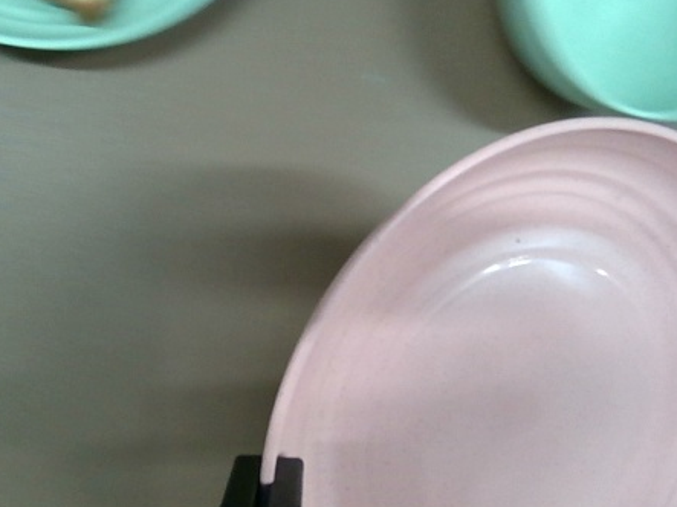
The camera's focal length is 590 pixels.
<question>depth check: the green bowl seen at (636, 8) vs the spot at pixel (61, 500), which is farther
Answer in a sentence.</question>
<answer>Seen from the camera, of the green bowl seen at (636, 8) and the spot at pixel (61, 500) the further one is the green bowl seen at (636, 8).</answer>
<question>In this picture, how far from the camera is the spot at pixel (315, 217)? Answer in a sentence.</question>
<answer>The spot at pixel (315, 217) lies at roughly 28.7 cm from the camera.</answer>
<question>Verify: the pink plate seen at (544, 391) has smaller depth from the camera than the spot at pixel (32, 77). (yes/no)</question>
<answer>yes</answer>
<question>Which is farther out, the spot at pixel (466, 254) or the spot at pixel (93, 238)? Answer in a sentence.</question>
<answer>As for the spot at pixel (466, 254) and the spot at pixel (93, 238), the farther away is the spot at pixel (93, 238).</answer>
